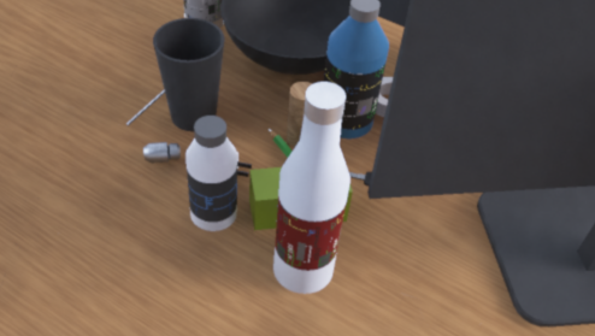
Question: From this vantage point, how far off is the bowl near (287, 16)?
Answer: Approx. 971 mm

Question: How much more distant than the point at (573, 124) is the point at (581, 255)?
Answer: Approx. 135 mm

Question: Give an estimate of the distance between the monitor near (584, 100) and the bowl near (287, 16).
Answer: Approx. 491 mm

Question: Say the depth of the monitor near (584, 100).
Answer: Approx. 571 mm

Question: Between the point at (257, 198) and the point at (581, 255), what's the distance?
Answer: Approx. 333 mm

